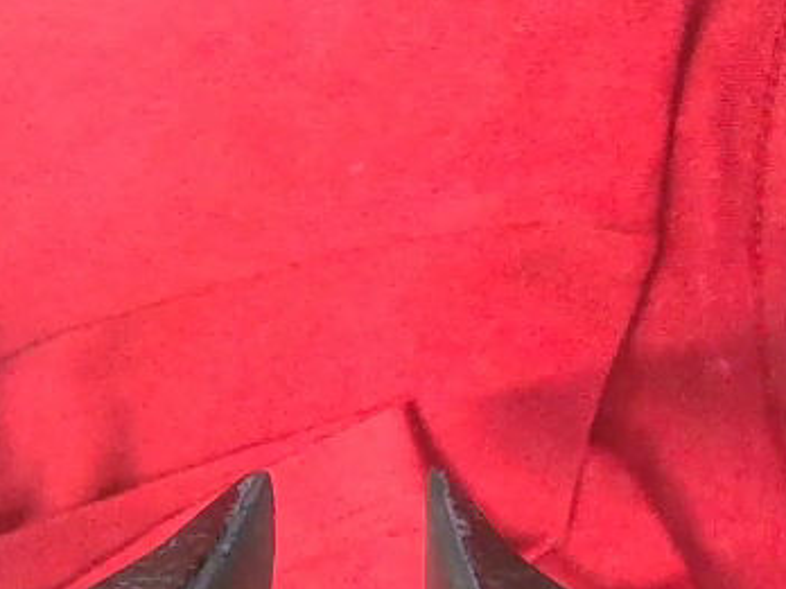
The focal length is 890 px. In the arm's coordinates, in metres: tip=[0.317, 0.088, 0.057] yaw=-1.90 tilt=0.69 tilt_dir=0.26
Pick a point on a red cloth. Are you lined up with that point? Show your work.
Red cloth: pixel (181, 172)
Spot straight below the gripper: (441, 415)
Gap right in the image ≈ -0.062 m
Gap up in the image ≈ 0.048 m
Image right, in the arm's axes = (cos(yaw), sin(yaw)) = (cos(-1.90), sin(-1.90)) = (-0.323, -0.946)
Image up, in the arm's axes = (-sin(yaw), cos(yaw)) = (0.946, -0.323)
Move = gap right * image right + gap up * image up = -0.062 * (-0.323, -0.946) + 0.048 * (0.946, -0.323) = (0.065, 0.043) m
Target = tip + move = (0.317, 0.088) + (0.065, 0.043) = (0.382, 0.131) m
Length of the move = sqrt(0.065^2 + 0.043^2) = 0.078 m
Lined up (within 0.02 m)? 0.078 >= 0.02, so no
